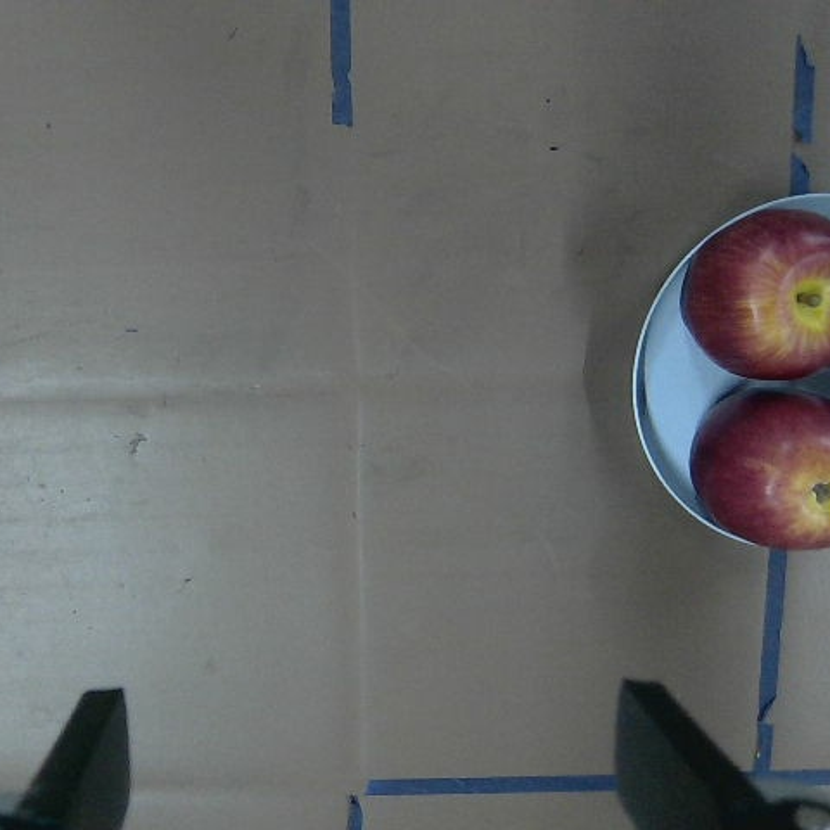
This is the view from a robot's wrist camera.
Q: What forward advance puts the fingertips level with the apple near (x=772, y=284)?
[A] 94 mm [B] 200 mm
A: [B]
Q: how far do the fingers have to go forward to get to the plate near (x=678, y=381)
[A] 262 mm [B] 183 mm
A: [A]
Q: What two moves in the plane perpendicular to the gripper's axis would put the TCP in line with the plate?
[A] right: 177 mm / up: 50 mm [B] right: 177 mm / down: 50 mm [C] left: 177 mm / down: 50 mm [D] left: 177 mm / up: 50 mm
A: [A]
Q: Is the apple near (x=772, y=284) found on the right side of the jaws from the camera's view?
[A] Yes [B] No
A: [A]
